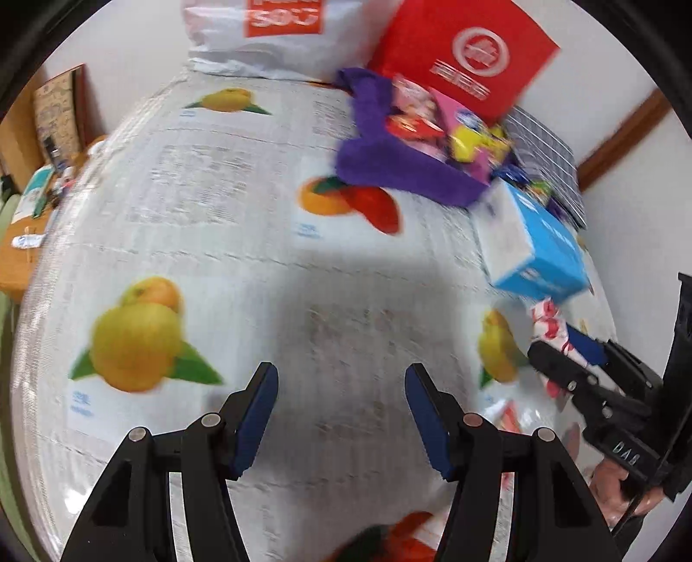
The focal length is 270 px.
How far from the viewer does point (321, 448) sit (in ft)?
0.382

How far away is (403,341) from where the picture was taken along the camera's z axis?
0.516 ft

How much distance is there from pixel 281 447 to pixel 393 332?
0.091 metres

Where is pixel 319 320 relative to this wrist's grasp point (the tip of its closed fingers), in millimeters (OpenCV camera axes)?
(-11, -23, 14)

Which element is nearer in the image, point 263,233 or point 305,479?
point 305,479

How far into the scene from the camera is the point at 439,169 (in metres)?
0.200

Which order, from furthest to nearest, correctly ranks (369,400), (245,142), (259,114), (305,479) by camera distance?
1. (259,114)
2. (245,142)
3. (369,400)
4. (305,479)

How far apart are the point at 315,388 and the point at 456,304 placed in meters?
0.122

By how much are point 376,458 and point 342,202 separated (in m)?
0.169

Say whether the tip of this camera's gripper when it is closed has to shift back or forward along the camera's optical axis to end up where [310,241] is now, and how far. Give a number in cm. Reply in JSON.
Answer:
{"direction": "forward", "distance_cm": 3.3}

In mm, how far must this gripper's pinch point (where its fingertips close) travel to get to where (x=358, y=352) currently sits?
18

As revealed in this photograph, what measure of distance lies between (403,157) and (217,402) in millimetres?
211

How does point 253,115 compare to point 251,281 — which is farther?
point 253,115

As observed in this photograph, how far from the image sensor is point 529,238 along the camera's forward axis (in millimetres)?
170

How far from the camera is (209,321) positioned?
0.123 metres

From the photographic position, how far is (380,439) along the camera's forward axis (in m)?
0.127

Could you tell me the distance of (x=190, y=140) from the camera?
0.530 ft

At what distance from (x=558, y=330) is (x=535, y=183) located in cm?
28.4

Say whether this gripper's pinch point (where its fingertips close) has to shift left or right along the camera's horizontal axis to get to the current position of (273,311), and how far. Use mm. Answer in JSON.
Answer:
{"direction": "left", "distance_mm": 35}

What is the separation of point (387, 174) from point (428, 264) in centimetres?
8.1

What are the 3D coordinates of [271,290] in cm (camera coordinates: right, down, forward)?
(-3.8, -0.5, 14.2)

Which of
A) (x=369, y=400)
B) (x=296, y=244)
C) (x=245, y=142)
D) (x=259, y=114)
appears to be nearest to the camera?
(x=369, y=400)

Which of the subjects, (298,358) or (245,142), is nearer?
(298,358)

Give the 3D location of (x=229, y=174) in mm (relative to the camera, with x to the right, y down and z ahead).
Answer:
(-78, -89, 162)

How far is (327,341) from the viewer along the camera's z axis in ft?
0.463

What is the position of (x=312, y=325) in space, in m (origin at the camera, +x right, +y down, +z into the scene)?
(-0.015, 0.013, 0.142)

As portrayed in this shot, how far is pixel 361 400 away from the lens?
13.3 cm
